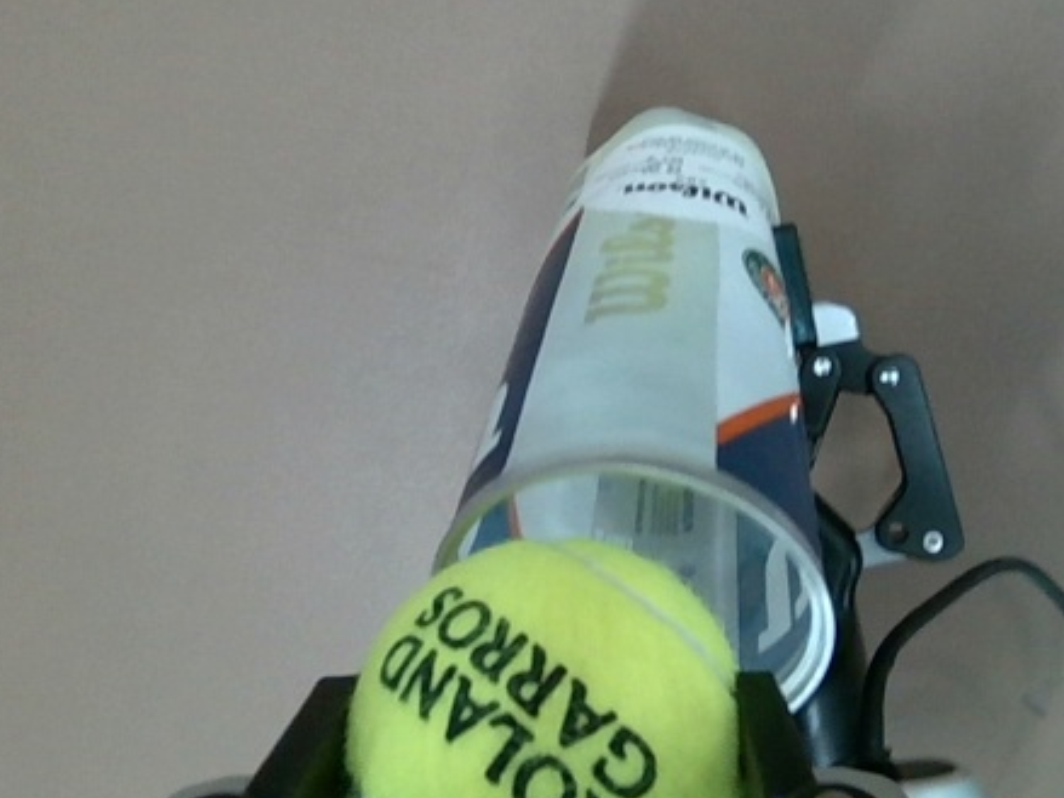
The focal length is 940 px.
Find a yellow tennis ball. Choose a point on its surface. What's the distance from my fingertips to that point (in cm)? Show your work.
Where the fingertips would meet: at (547, 711), depth ≈ 16.4 cm
Yellow tennis ball: at (546, 743), depth ≈ 12.2 cm
Forward = object depth - fingertip depth = 12.2 - 16.4 = -4.2 cm
Right of the fingertips ≈ 0.3 cm
Down from the fingertips ≈ -1.1 cm
Total distance = √(forward² + right² + down²) = √((-4.2)² + 0.3² + (-1.1)²) = 4.4 cm
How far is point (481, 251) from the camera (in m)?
0.365
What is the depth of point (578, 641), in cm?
13.0
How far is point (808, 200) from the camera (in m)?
0.348
